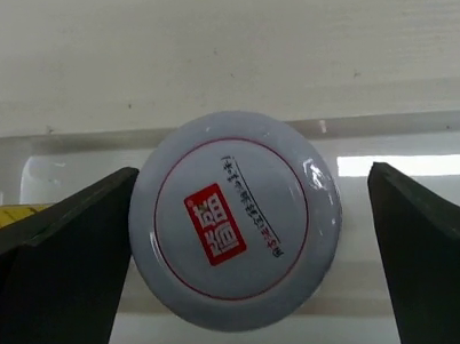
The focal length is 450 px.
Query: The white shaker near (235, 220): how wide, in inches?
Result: Probably around 2.4 in.
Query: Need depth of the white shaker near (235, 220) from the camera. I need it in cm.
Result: About 12.3 cm.
